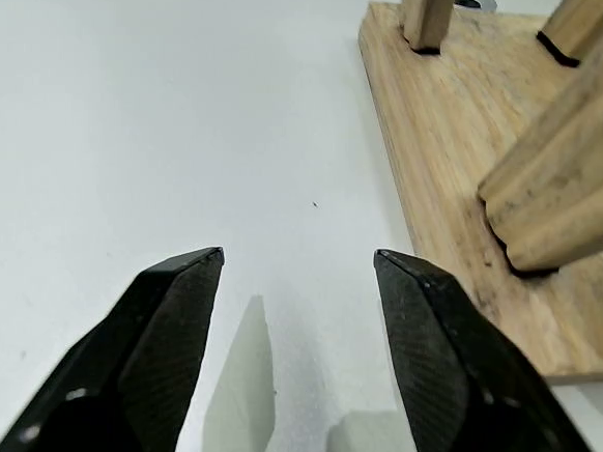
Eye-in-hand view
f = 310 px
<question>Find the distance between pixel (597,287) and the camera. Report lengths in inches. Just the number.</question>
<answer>4.2</answer>
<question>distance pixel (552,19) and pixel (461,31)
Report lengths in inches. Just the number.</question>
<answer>2.3</answer>
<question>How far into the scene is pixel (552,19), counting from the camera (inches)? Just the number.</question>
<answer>8.2</answer>
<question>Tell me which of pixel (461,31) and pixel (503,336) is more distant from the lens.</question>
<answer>pixel (461,31)</answer>
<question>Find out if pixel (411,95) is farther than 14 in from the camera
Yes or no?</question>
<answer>No.</answer>
